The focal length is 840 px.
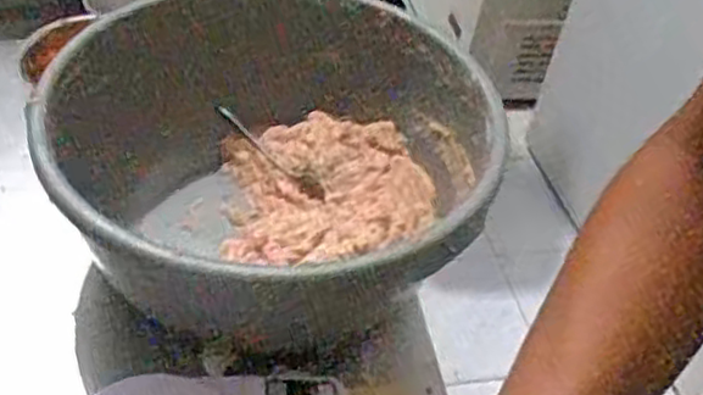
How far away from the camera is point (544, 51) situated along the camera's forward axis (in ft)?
7.06

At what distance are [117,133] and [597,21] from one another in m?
1.49

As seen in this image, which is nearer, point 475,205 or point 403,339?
point 475,205

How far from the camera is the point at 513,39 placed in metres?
2.13

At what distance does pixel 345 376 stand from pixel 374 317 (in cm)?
6.5

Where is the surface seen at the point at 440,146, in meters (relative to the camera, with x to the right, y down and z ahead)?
(0.081, -0.047, 0.782)

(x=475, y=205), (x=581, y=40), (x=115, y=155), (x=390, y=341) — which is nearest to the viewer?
(x=475, y=205)

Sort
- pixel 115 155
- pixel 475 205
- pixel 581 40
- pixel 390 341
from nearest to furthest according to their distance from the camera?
pixel 475 205
pixel 390 341
pixel 115 155
pixel 581 40

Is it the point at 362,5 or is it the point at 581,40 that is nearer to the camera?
the point at 362,5

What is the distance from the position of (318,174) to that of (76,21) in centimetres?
35.6

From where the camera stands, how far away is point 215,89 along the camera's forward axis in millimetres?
788

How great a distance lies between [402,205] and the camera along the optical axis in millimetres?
759

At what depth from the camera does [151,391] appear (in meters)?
0.62

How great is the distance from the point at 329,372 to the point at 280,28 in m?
0.32

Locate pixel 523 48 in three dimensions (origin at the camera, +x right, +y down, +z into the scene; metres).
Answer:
(0.426, -0.374, 2.137)

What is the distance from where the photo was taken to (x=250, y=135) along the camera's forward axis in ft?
2.72

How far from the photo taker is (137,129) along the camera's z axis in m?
0.78

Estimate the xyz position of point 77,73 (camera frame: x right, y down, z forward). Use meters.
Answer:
(-0.238, -0.107, 0.709)

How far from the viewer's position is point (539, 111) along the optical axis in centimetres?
212.7

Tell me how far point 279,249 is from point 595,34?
1.49 meters

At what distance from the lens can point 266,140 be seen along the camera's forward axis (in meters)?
0.83

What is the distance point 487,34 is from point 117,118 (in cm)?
149.9
